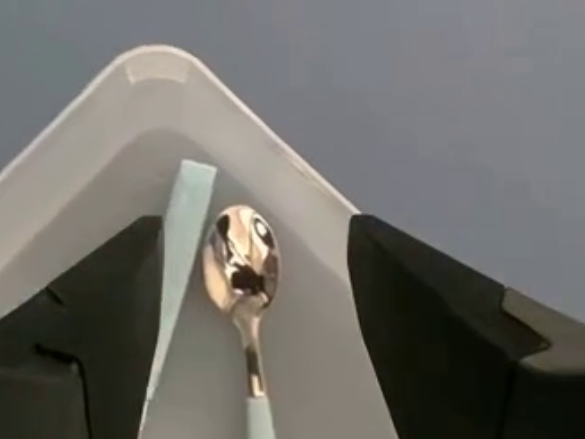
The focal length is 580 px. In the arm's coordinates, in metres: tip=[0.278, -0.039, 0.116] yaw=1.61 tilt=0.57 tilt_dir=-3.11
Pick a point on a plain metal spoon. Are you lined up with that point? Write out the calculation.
Plain metal spoon: at (240, 249)
Where the gripper would land: (243, 262)
Offset right in the image ~ -0.001 m
Offset up in the image ~ 0.004 m
Image right, in the arm's axes = (cos(yaw), sin(yaw)) = (cos(1.61), sin(1.61)) = (-0.039, 0.999)
Image up, in the arm's axes = (-sin(yaw), cos(yaw)) = (-0.999, -0.039)
Move = offset right * image right + offset up * image up = -0.001 * (-0.039, 0.999) + 0.004 * (-0.999, -0.039) = (-0.004, -0.001) m
Target = tip + move = (0.278, -0.039) + (-0.004, -0.001) = (0.274, -0.040) m
Distance to move = sqrt((-0.004)**2 + (-0.001)**2) = 0.004 m
Lined up (within 0.02 m)? 0.004 < 0.02, so yes
